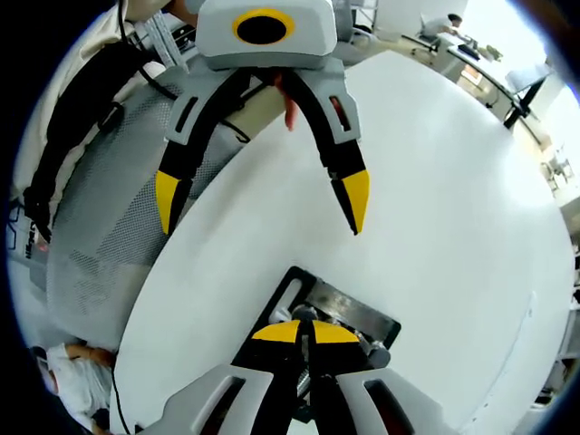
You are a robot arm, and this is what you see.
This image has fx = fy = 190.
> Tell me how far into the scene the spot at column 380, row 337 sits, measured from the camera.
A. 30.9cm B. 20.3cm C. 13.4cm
C. 13.4cm
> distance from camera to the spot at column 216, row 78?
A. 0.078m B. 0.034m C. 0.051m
A. 0.078m
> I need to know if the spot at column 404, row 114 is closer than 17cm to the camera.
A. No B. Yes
A. No
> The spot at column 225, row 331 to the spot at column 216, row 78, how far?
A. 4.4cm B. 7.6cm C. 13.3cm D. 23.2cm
D. 23.2cm
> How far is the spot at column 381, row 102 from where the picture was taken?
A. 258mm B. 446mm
A. 258mm
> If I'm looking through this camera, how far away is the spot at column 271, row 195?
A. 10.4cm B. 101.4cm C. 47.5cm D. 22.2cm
D. 22.2cm
